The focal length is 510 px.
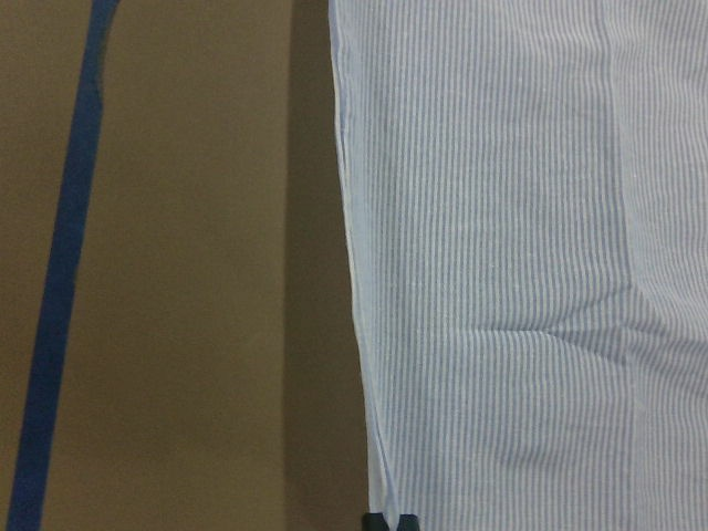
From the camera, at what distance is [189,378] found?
0.589 feet

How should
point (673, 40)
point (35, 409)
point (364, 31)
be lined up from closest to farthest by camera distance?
point (35, 409) < point (364, 31) < point (673, 40)

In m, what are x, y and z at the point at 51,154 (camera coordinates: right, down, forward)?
(-0.109, -0.041, 0.184)

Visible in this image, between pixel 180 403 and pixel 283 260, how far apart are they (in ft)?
0.201

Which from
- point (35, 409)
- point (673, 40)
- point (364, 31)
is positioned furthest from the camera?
point (673, 40)

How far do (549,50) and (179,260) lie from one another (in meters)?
0.176

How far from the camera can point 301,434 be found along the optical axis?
7.17 inches

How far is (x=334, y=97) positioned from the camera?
205 mm

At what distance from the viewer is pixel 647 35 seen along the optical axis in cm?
23.2

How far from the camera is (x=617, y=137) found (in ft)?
0.705

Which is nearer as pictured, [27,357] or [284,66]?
[27,357]

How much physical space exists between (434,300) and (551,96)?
102 millimetres

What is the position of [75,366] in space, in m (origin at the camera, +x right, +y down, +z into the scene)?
(-0.094, 0.033, 0.174)

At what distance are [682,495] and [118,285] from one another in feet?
0.745

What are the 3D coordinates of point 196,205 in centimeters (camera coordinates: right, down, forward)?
(-5.8, -2.3, 19.0)

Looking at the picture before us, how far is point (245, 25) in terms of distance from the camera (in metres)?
0.204

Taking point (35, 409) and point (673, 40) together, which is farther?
point (673, 40)

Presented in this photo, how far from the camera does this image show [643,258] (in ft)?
0.689

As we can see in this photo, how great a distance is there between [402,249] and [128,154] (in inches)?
4.22

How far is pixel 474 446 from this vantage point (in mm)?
187

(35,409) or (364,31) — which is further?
(364,31)

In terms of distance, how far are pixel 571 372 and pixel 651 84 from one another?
13.6 centimetres

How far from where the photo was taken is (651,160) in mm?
224
